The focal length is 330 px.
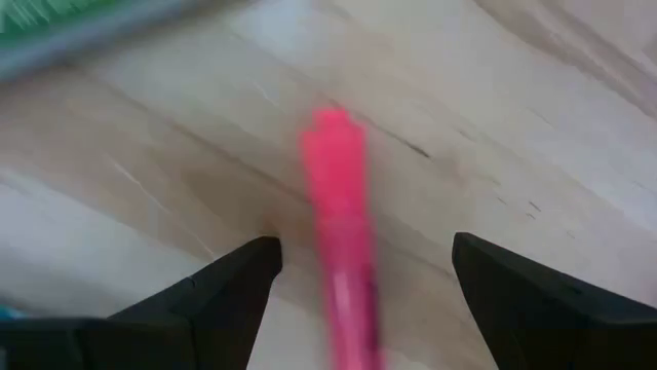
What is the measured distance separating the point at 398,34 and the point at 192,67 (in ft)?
0.182

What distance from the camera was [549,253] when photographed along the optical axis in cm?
11.1

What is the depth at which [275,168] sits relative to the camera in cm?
9.4

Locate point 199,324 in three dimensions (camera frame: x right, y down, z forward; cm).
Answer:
(-2.4, 2.5, 6.1)

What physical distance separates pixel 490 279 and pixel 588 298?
24 millimetres

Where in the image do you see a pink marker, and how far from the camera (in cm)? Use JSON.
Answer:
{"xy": [339, 236], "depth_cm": 9.5}

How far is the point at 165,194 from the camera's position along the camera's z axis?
93 mm

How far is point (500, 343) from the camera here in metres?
0.082

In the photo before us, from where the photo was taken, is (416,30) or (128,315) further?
(416,30)

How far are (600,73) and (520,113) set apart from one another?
0.027 metres

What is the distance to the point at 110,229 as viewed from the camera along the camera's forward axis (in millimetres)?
93

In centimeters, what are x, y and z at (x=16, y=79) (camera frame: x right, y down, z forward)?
(-7.7, -2.6, 8.2)

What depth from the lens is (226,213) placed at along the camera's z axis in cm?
9.6

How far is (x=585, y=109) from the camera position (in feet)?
0.332

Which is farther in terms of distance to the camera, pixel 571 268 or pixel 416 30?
pixel 571 268

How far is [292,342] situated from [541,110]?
10.5 centimetres

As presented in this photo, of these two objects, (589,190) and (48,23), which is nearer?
(48,23)

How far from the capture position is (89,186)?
0.090 metres
